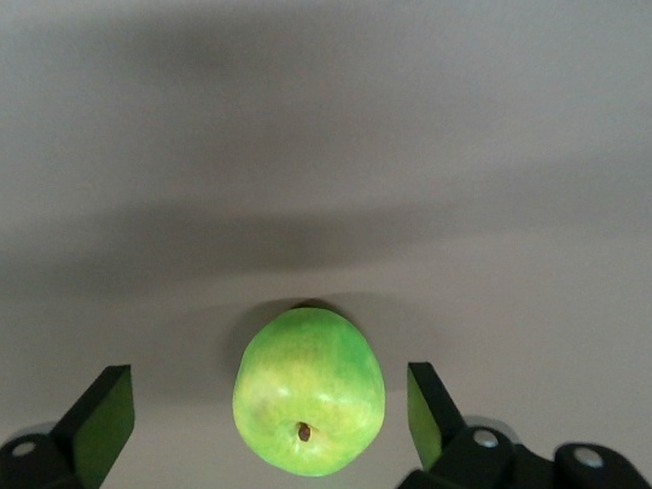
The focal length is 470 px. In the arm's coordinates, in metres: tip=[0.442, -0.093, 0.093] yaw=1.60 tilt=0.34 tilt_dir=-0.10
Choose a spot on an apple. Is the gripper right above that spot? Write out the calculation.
Apple: pixel (309, 407)
Going straight down, the gripper lands at: (286, 232)
Gap right in the picture: about 0.013 m
Gap up in the picture: about -0.061 m
Picture right, in the arm's axes = (cos(yaw), sin(yaw)) = (cos(1.60), sin(1.60)) = (-0.029, 1.000)
Picture up, in the arm's axes = (-sin(yaw), cos(yaw)) = (-1.000, -0.029)
Move = gap right * picture right + gap up * picture up = 0.013 * (-0.029, 1.000) + (-0.061) * (-1.000, -0.029) = (0.061, 0.015) m
Goal = tip + move = (0.442, -0.093) + (0.061, 0.015) = (0.503, -0.078) m
Length of the move = sqrt(0.061^2 + 0.015^2) = 0.063 m
Lined up (within 0.02 m)? 0.063 >= 0.02, so no
